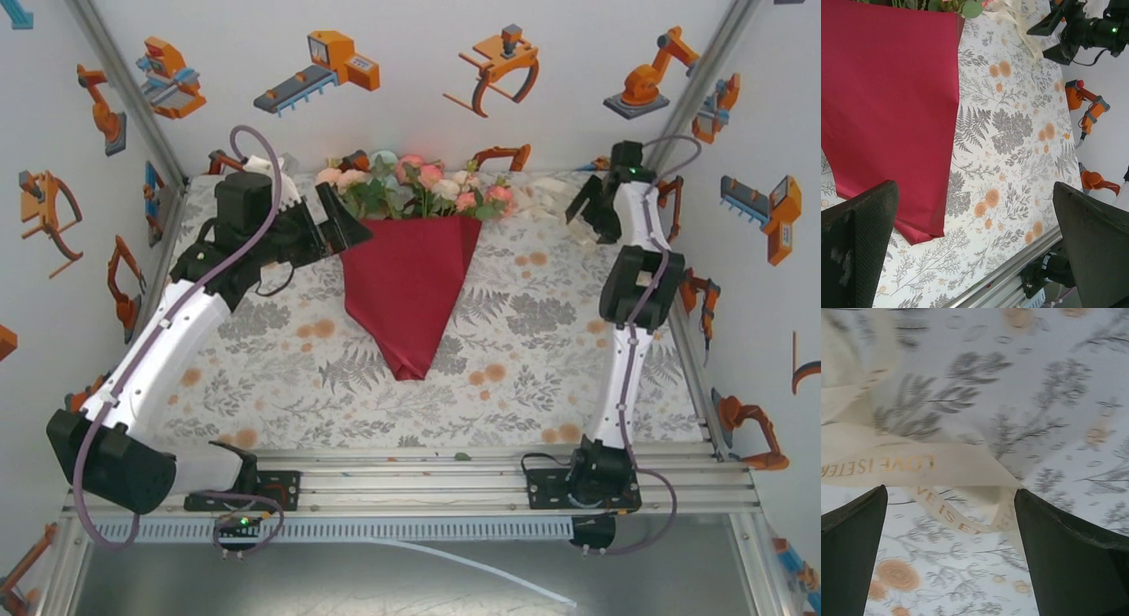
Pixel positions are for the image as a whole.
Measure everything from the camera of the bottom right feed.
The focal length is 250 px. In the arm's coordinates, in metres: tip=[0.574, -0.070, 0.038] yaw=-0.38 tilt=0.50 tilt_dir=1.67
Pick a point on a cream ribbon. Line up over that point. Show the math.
Cream ribbon: pixel (894, 462)
Spot straight below the gripper: (955, 483)
Offset right in the image ≈ -0.039 m
Offset up in the image ≈ 0.012 m
Image right, in the arm's axes = (cos(yaw), sin(yaw)) = (cos(-0.38), sin(-0.38)) = (0.929, -0.371)
Image up, in the arm's axes = (-sin(yaw), cos(yaw)) = (0.371, 0.929)
Move = offset right × image right + offset up × image up = -0.039 × (0.929, -0.371) + 0.012 × (0.371, 0.929) = (-0.032, 0.026) m
New position = tip + move = (0.574, -0.070) + (-0.032, 0.026) = (0.542, -0.044) m
Distance to move = √((-0.032)² + 0.026²) = 0.041 m
Lined up before the move (within 0.02 m)? 0.041 ≥ 0.02, so no
